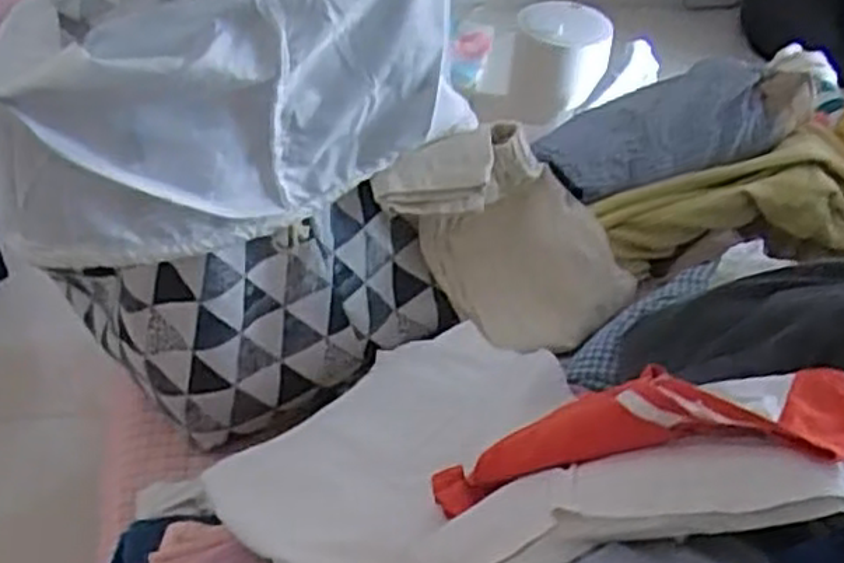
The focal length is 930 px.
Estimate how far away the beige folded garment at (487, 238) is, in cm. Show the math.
Endpoints: (429, 141), (575, 348)
True size ≈ 26.6 cm
Apparent size = √((575 - 429)² + (348 - 141)²) = 253 px
Distance from the camera = focal length · true size / apparent size = 930 · 26.6 / 253 = 97.8 cm
